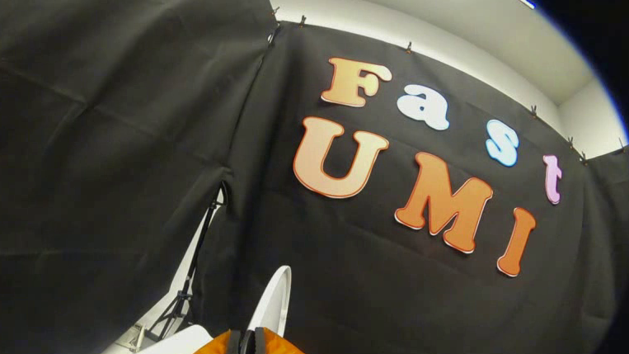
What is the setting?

It is an indoor space with black cloth hung up in front of white walls.

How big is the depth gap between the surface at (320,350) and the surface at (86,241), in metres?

0.464

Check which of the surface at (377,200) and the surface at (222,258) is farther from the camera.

surface at (222,258)

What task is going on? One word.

Unclear

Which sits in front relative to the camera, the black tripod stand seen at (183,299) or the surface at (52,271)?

surface at (52,271)

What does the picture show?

A black cloth backdrop with colourful letters reading "Fast UMI", with a curved white object and orange gripper fingertips at the bottom edge.

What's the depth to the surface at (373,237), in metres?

1.143

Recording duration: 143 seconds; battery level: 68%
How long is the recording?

The recording is 143 seconds long.

